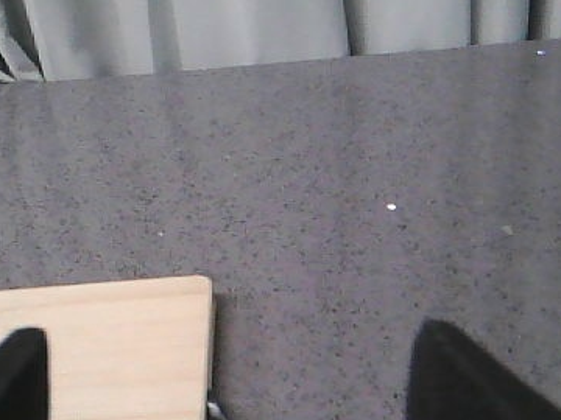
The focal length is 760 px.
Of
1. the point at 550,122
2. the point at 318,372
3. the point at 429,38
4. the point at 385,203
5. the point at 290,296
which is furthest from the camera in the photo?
the point at 429,38

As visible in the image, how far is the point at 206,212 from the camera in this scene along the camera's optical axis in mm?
521

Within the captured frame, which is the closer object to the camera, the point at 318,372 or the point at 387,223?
the point at 318,372

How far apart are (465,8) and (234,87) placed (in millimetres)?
217

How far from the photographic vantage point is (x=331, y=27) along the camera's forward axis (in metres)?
0.694

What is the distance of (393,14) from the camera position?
0.697 m

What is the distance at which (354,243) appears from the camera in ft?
1.568

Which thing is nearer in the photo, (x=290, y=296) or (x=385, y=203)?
(x=290, y=296)

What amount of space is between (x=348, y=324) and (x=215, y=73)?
355mm

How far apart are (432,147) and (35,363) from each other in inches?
19.24

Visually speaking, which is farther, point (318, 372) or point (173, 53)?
point (173, 53)

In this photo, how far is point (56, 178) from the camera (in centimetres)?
57.6

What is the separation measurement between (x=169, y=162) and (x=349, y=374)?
0.254 metres

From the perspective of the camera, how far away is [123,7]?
27.80 inches

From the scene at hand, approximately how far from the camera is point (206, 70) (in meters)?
0.710

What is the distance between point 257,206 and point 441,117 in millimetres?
175

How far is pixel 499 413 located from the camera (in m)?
0.090

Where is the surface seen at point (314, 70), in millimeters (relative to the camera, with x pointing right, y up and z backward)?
(30, 127, -688)

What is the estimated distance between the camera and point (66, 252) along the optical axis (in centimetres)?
49.6

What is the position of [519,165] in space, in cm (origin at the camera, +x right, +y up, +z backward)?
(16.4, 3.1, -53.4)

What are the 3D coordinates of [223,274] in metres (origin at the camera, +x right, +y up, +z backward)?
(-0.035, -0.039, -0.465)

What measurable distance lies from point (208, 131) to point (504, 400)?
535 mm

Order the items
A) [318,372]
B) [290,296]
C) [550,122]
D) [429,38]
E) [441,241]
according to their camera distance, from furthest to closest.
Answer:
[429,38]
[550,122]
[441,241]
[290,296]
[318,372]
